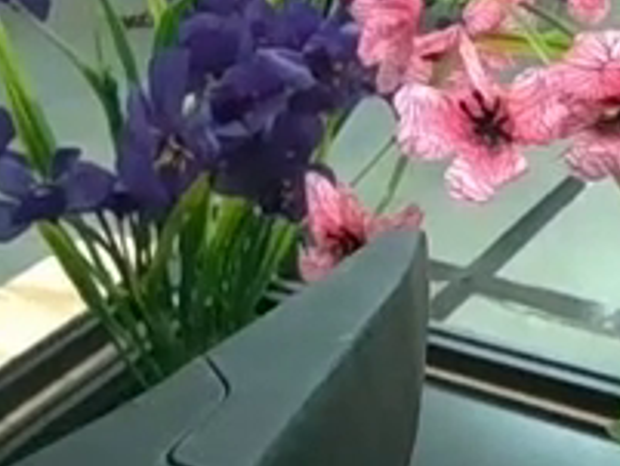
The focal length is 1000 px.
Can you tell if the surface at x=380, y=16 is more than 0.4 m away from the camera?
no
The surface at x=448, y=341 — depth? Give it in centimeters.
roughly 63.5 cm
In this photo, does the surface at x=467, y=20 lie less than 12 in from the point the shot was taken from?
yes
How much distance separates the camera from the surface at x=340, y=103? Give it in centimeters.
roughly 28.9 cm
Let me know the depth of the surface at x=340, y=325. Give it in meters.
roughly 0.084 m
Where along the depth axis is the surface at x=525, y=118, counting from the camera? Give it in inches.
roughly 7.9 in
